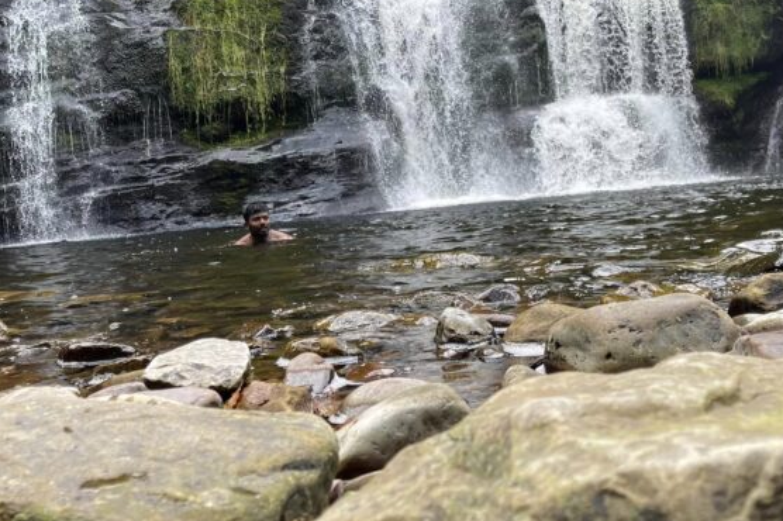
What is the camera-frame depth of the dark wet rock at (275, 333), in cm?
637.1
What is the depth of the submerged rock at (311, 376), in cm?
494.9
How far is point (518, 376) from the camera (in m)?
4.46
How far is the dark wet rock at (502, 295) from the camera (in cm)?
705.5
